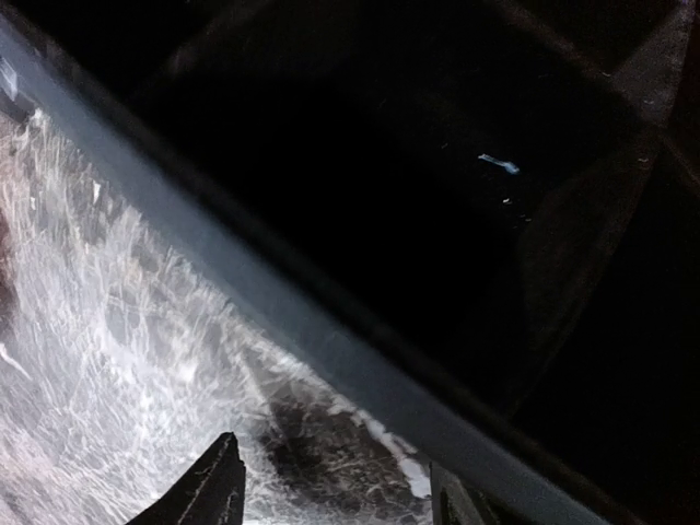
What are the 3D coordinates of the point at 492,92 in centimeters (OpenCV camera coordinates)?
(5.6, -6.2, 12.0)

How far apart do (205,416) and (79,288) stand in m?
0.064

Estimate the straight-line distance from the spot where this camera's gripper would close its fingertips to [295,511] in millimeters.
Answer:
33

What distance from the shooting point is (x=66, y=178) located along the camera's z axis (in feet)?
0.387

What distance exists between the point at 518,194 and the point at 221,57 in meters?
0.117

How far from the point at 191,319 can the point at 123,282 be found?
2.9 centimetres

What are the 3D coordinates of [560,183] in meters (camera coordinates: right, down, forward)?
(0.080, -0.029, 0.117)

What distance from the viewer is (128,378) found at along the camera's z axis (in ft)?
0.355

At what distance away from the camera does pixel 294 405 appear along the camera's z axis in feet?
0.354

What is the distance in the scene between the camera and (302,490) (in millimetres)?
104

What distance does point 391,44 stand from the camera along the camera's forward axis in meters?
0.121

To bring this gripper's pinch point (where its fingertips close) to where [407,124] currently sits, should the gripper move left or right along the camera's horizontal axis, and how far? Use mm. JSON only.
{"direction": "right", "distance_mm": 22}

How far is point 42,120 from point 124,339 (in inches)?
4.25

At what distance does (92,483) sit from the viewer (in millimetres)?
102

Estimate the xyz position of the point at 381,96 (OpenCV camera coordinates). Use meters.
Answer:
(0.014, -0.057, 0.119)

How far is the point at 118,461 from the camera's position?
0.104m

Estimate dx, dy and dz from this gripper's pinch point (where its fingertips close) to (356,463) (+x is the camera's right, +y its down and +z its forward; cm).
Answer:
(0.5, 1.0, 1.2)

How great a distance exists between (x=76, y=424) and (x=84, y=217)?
0.252 ft

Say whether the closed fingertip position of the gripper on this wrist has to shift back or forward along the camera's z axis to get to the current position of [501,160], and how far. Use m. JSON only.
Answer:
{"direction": "forward", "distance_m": 0.023}

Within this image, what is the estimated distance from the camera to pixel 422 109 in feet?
0.390

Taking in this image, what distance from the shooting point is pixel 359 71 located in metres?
0.120

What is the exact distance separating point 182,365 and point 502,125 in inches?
5.33
